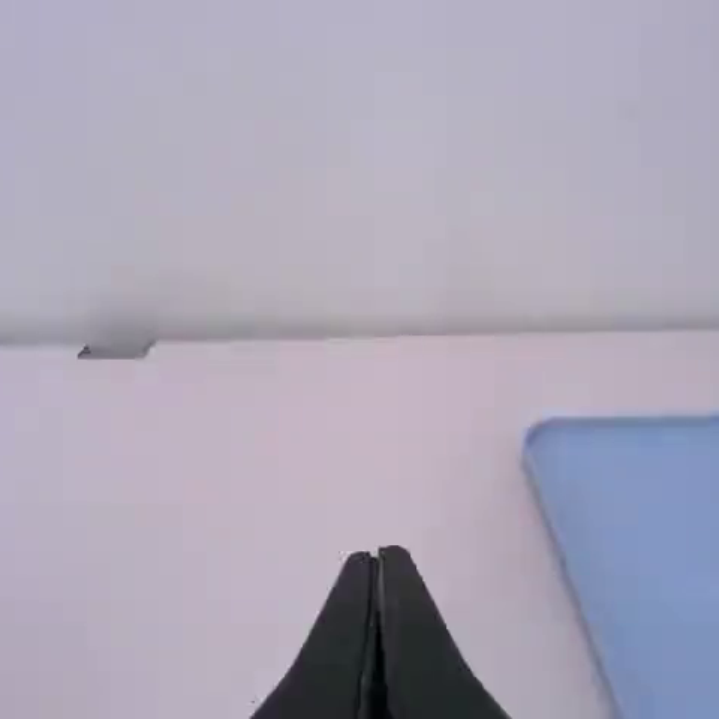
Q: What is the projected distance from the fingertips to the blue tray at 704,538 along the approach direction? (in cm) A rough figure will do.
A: That'd be 20 cm.
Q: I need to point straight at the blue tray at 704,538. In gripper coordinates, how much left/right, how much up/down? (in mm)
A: Move 195 mm right and 172 mm down.
